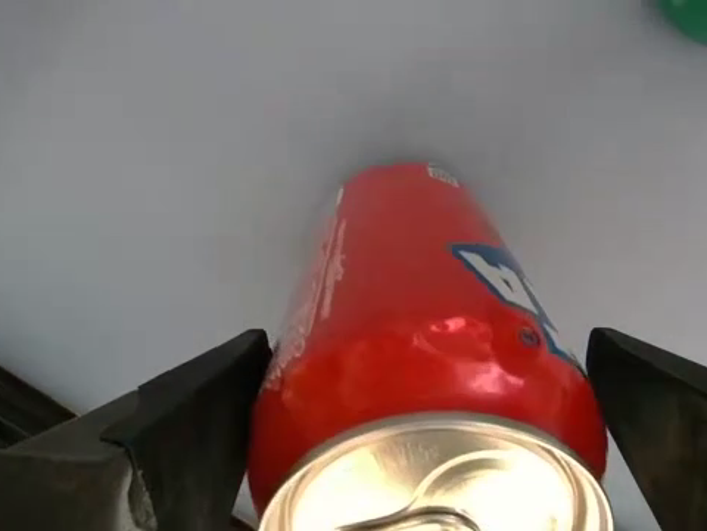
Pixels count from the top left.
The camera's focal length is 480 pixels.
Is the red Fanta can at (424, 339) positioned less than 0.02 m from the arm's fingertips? No
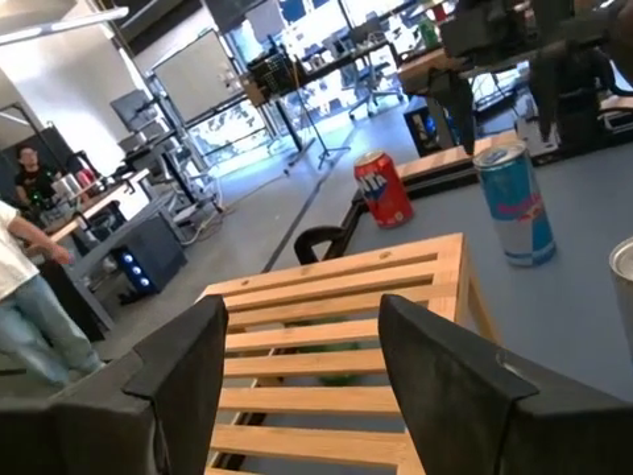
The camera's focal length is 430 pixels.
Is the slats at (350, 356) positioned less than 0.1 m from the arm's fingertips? No
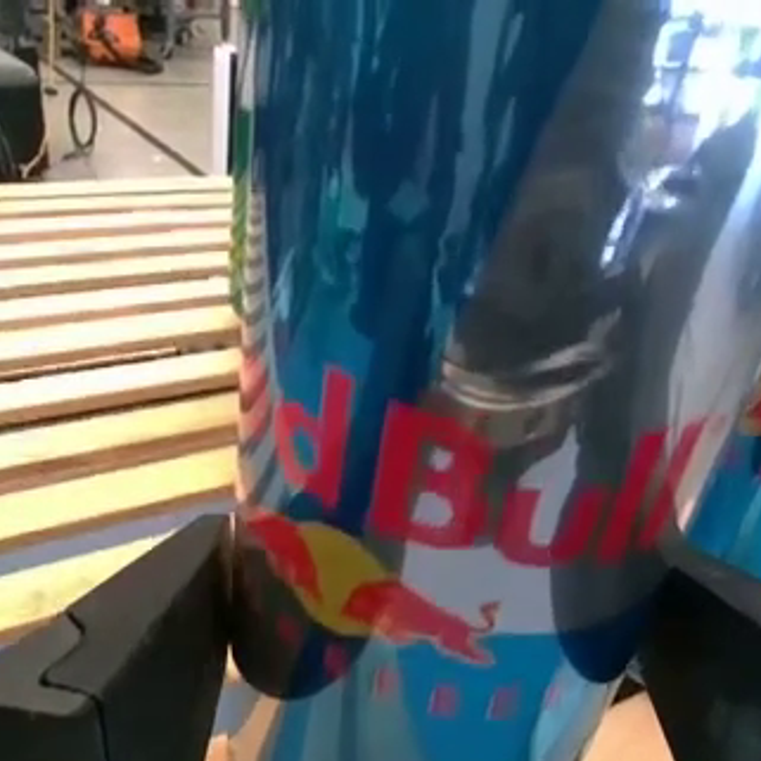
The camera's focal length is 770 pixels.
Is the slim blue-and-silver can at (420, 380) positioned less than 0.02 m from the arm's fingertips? No
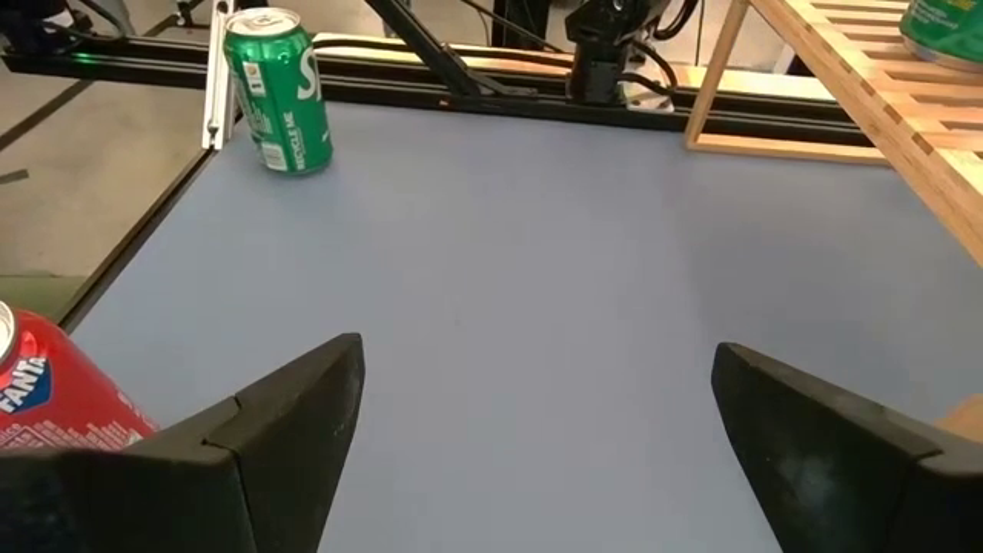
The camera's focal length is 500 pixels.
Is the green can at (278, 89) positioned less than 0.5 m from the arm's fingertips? Yes
